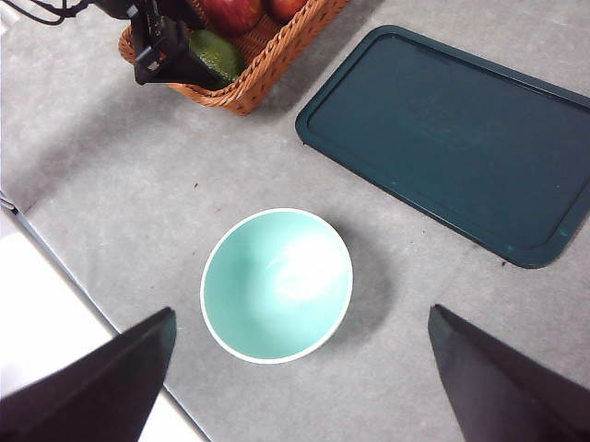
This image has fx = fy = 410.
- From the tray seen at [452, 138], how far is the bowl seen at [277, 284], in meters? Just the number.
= 0.208
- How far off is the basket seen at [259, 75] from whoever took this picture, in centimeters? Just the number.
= 39.9
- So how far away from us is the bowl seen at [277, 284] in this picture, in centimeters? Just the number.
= 37.2
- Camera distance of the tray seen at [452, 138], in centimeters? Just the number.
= 38.2
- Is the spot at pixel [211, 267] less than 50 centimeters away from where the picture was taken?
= yep
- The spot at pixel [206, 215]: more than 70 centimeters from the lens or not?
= nope
